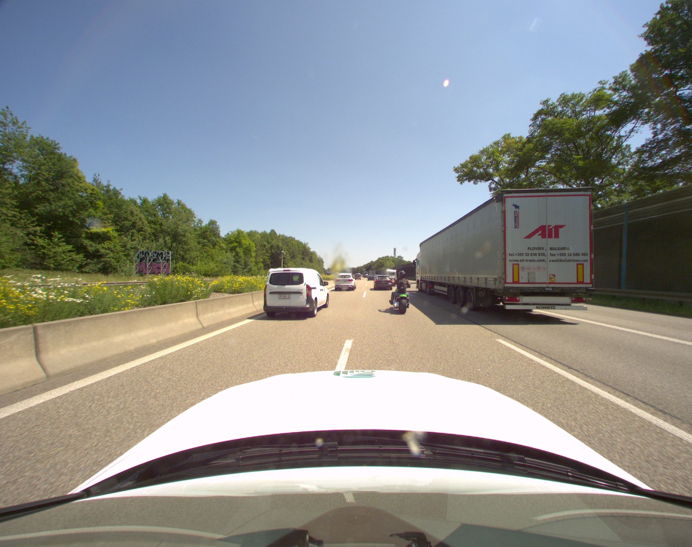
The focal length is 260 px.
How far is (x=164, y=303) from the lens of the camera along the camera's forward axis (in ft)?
24.7

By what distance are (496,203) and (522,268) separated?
2208 mm

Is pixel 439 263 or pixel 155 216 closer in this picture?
pixel 439 263

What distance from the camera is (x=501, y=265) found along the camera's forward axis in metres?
7.94

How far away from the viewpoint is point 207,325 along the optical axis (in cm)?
755

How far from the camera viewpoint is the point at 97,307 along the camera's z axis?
546 centimetres

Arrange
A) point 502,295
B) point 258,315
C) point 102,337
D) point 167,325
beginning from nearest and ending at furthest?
point 102,337
point 167,325
point 502,295
point 258,315

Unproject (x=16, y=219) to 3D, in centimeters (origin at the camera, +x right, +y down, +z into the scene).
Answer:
(-3648, -564, 2827)

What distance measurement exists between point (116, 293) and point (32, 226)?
3727cm

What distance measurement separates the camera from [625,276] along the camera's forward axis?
1302 centimetres

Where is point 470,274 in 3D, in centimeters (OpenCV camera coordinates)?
(483, 8, 1044)

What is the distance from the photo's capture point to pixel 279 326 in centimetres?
786

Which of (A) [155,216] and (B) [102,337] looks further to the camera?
(A) [155,216]

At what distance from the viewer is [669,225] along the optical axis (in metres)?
11.1

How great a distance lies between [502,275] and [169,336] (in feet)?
30.4

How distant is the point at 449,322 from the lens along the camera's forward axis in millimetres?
8026

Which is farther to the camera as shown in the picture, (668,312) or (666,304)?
(666,304)

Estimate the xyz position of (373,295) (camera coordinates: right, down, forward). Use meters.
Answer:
(1.70, 1.70, 19.44)

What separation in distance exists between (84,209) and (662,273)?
60132 mm

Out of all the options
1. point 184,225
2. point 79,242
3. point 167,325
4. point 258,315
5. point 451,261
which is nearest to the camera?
point 167,325

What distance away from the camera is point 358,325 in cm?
766

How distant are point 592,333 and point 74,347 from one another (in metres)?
10.7

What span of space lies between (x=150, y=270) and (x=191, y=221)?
90.1 feet
